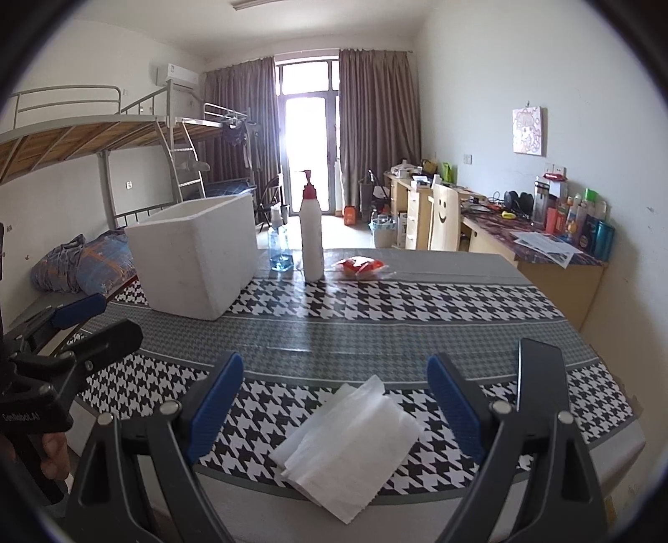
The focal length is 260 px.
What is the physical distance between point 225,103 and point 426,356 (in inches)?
173.70

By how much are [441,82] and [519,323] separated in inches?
119.87

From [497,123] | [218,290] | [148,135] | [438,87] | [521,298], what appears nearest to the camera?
[218,290]

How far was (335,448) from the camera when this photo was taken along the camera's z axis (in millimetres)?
171

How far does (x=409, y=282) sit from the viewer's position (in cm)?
45.6

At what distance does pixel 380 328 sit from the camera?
0.340m

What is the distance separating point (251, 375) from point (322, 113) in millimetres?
4027

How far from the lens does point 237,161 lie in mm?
3459

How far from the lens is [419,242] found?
6.168ft

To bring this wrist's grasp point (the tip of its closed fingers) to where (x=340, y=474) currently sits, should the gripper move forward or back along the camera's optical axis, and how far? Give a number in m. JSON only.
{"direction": "forward", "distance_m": 0.025}

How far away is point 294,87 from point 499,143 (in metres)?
3.243

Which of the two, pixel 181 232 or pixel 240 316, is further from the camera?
pixel 240 316

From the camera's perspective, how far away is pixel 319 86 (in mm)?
3058

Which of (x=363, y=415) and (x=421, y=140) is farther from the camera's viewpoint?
(x=421, y=140)

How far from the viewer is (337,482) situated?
0.148 meters

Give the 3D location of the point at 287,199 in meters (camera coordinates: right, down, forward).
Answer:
(-0.745, -1.343, 3.850)

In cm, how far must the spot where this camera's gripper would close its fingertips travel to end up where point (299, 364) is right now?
17.2

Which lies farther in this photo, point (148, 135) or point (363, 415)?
point (148, 135)

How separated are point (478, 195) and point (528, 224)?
88.7 cm

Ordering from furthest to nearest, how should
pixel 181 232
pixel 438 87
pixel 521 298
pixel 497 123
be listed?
pixel 438 87 > pixel 497 123 > pixel 521 298 > pixel 181 232

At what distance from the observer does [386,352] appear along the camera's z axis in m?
0.299

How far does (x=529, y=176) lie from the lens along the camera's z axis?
1.069 meters

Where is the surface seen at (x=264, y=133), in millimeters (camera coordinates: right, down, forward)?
(-1053, -2248, 3247)

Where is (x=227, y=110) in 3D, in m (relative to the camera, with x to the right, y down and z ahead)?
(-1.288, -2.092, 2.366)

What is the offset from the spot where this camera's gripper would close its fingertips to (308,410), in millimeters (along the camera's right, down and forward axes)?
(-26, 87, 100)

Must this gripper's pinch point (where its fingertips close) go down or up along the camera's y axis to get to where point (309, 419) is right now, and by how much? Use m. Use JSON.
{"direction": "down", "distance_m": 0.087}

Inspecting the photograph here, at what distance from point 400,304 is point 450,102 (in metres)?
2.703
